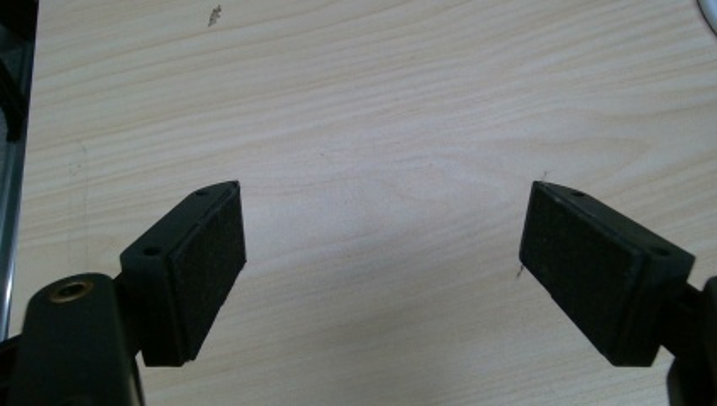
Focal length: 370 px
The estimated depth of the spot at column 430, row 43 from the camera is 19.8cm.
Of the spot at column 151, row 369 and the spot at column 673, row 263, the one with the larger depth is the spot at column 151, row 369.
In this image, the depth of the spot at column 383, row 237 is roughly 16.5cm.
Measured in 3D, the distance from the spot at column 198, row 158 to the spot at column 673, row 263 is 18.7cm.
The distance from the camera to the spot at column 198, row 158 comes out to 18.7cm.
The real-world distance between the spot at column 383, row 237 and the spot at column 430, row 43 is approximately 11.0cm.
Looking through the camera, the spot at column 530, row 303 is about 15.0cm away.
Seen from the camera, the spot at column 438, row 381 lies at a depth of 14.4cm.
